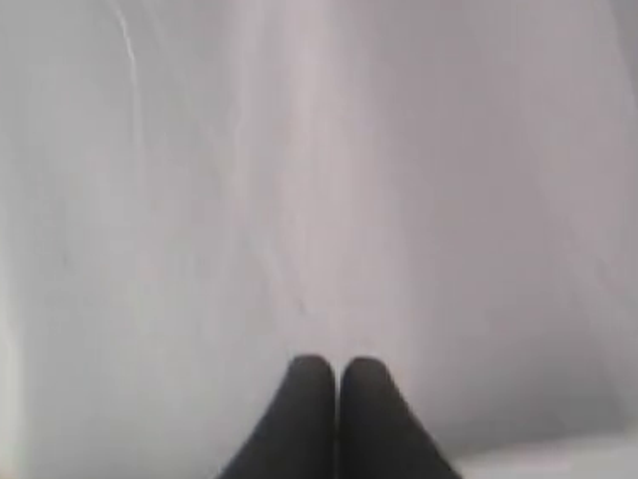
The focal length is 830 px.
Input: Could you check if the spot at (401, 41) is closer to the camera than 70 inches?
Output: Yep
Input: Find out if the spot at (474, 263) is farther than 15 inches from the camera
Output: Yep
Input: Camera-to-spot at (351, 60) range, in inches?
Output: 27.1 inches
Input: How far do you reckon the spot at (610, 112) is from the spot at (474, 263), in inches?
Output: 6.4 inches
